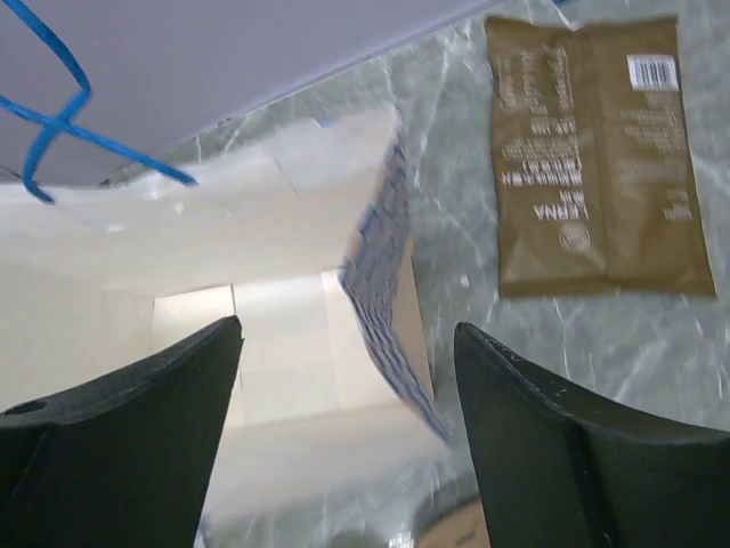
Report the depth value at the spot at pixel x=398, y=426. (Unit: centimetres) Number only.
42.3
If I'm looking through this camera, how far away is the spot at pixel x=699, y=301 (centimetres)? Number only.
41.1
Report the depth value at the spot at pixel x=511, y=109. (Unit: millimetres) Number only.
439
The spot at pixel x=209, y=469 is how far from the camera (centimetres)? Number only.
12.2
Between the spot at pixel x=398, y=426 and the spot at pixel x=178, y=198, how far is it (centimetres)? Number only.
30.5
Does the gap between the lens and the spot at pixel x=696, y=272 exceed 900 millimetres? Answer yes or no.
No.
